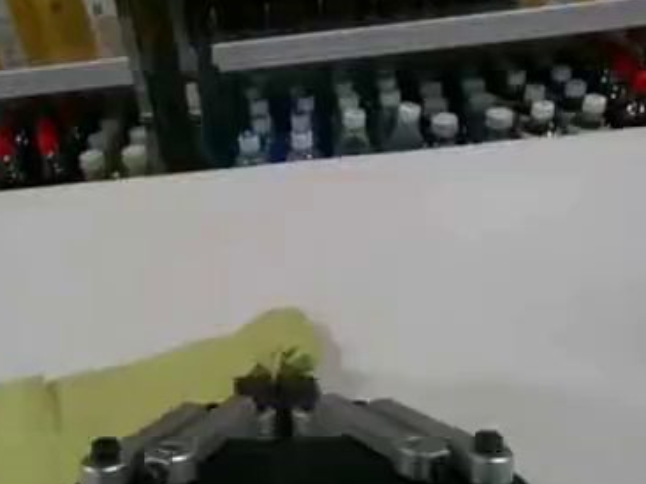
Between the spot at x=421, y=57 and the spot at x=307, y=271, the greater distance from the camera belongs to the spot at x=421, y=57.
The camera sees the spot at x=43, y=277 at a depth of 28 centimeters.
Along the camera's viewing axis, the spot at x=615, y=169 is 34 centimeters out.
The spot at x=615, y=169 and the spot at x=307, y=271 are 19 centimeters apart.
In the comparison between the spot at x=643, y=458 and the spot at x=206, y=252, the closer to the camera is the spot at x=643, y=458.
In camera coordinates, the spot at x=254, y=213 has a depth of 32 centimeters.
Measured in 3D, the distance from the spot at x=643, y=458 to the spot at x=421, y=57 is 93 centimeters.
distance from the spot at x=206, y=252 to the spot at x=254, y=213 is roughly 4 centimeters
